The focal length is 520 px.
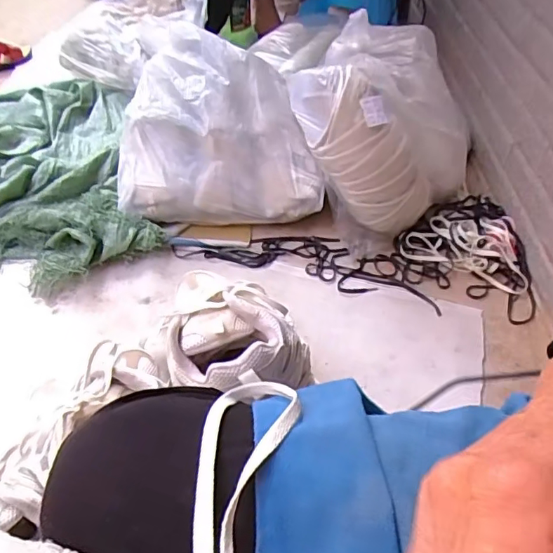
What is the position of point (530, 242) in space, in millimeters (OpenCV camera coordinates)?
(475, -64, 963)

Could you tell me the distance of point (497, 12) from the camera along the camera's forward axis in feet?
3.997

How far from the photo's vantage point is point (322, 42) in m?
1.332

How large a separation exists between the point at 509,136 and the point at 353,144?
39.2 cm

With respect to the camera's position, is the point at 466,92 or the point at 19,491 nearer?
the point at 19,491

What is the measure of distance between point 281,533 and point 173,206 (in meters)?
0.846

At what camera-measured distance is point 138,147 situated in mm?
1026

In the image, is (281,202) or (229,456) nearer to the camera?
(229,456)

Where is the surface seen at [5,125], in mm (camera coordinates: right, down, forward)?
(-692, -384, 1313)

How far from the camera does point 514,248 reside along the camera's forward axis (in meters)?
0.983

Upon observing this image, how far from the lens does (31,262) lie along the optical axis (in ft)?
3.202

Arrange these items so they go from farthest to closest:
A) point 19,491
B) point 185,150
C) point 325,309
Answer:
point 185,150 > point 325,309 > point 19,491

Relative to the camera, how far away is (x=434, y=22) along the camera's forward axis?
69.30 inches

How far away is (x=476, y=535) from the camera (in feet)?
0.433

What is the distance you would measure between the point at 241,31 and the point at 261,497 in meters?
1.781

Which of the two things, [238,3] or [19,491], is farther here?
[238,3]

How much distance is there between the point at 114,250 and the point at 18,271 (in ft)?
0.615

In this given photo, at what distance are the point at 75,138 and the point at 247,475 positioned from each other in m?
1.269

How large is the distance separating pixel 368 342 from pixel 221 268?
0.319 metres

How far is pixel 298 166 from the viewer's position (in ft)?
3.418

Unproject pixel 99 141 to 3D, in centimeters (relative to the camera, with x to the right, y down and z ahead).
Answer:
(-46.1, -35.1, 134.0)

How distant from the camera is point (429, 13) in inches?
70.54

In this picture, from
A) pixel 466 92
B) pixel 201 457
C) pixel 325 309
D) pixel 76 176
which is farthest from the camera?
pixel 466 92
